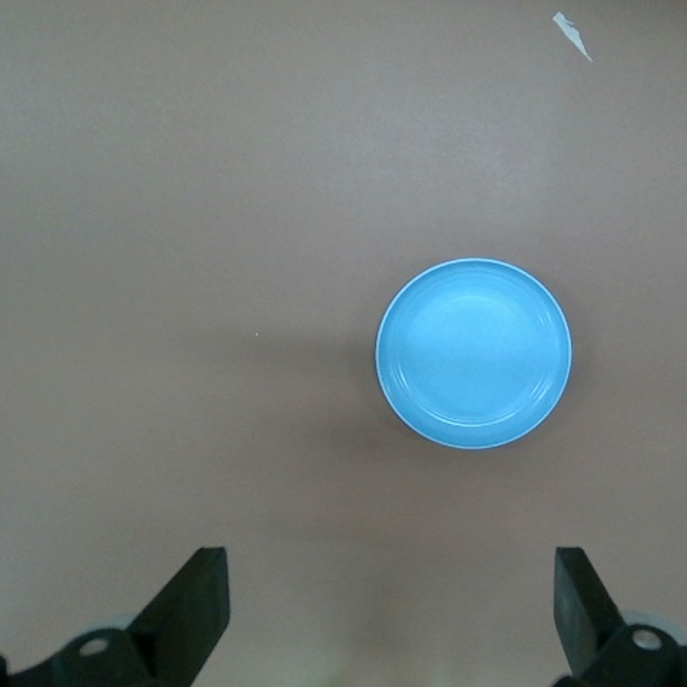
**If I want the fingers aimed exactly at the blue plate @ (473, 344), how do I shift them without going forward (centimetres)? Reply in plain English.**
Needs 5.6 cm to the right and 3.2 cm up to point at the blue plate.

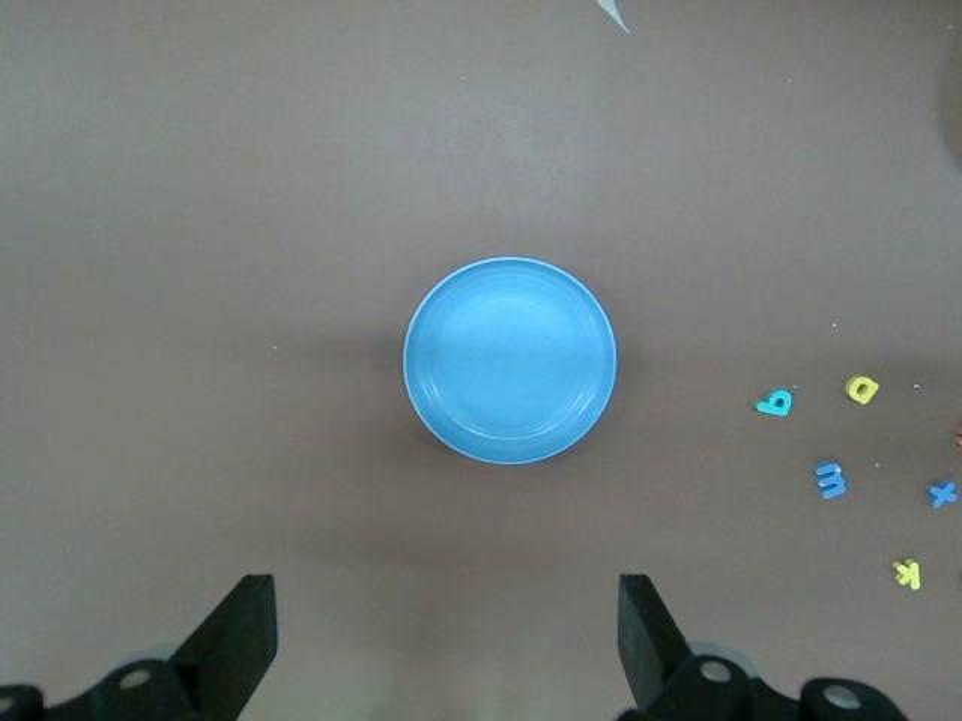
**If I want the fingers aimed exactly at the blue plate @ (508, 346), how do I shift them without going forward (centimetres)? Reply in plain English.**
Needs 3.1 cm to the right and 4.8 cm up to point at the blue plate.

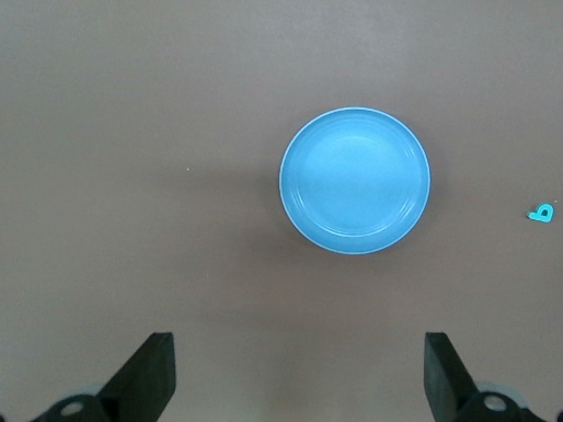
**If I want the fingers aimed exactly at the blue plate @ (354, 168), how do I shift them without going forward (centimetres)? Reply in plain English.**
Needs 4.5 cm to the right and 4.4 cm up to point at the blue plate.

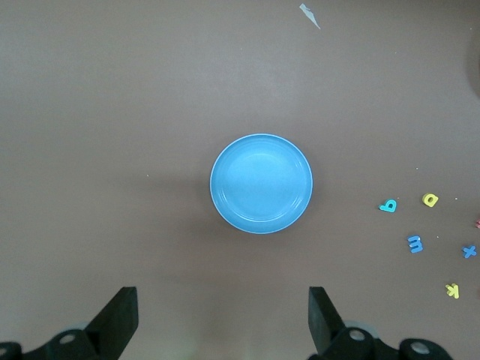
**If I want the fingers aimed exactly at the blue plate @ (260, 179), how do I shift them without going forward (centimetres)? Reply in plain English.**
Needs 4.6 cm to the right and 3.3 cm up to point at the blue plate.

